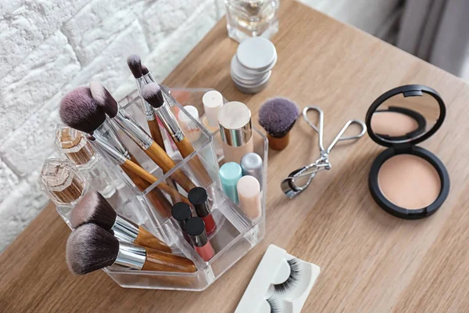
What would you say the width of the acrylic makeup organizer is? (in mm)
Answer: 186 mm
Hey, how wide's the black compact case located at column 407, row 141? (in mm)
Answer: 61 mm
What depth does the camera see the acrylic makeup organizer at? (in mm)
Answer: 698 mm
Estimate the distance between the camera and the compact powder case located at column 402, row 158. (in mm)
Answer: 748 mm
